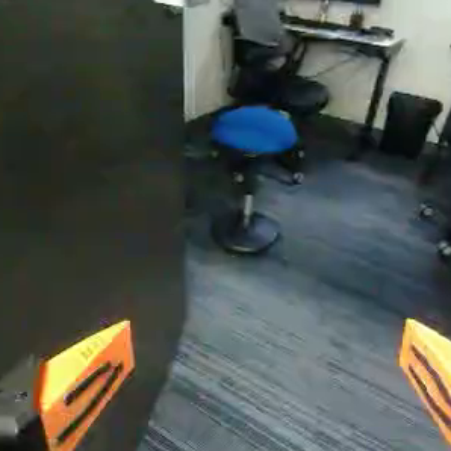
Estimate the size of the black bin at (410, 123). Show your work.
Actual size ~ 42.3 cm
Edges: (403, 155), (417, 96)
Size in pixels = sqrt((417 - 403)**2 + (155 - 96)**2) = 61 px
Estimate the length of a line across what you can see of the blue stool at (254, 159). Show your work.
Actual size ~ 60.7 cm
Edges: (254, 106), (254, 253)
Size in pixels = 253 - 106 = 147 px
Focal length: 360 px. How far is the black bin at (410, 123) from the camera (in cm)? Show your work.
Distance from the camera = focal length * actual size / size in pixels = 360 * 42.3 / 61 = 249.6 cm
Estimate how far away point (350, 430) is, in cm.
104.9
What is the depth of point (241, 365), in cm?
118.9
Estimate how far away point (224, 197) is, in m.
2.035
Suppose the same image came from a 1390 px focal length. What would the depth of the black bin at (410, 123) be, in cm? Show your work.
Distance from the camera = focal length * actual size / size in pixels = 1390 * 42.3 / 61 = 963.9 cm
